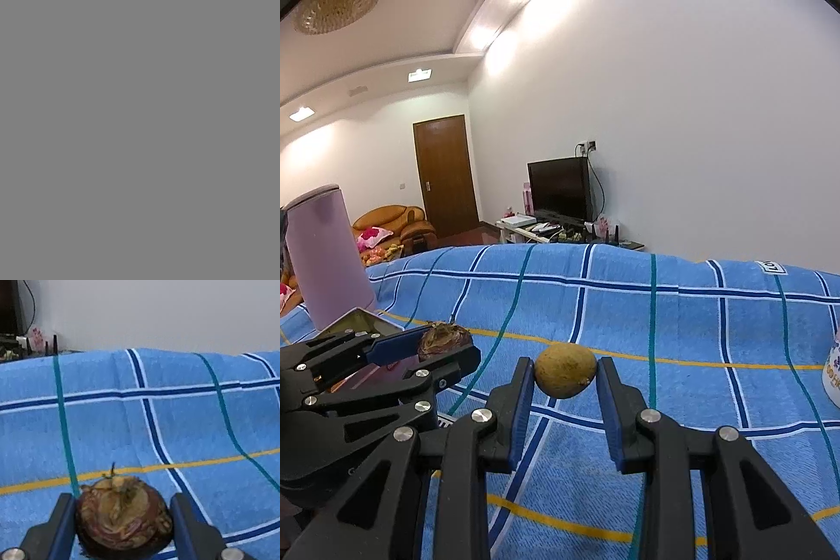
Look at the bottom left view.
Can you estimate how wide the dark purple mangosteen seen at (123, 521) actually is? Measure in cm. ~3.7 centimeters
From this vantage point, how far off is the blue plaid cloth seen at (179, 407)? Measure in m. ~0.269 meters
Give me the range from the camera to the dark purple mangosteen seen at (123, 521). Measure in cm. ~10.2 centimeters
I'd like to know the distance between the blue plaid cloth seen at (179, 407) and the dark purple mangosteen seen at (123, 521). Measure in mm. ~183 millimeters
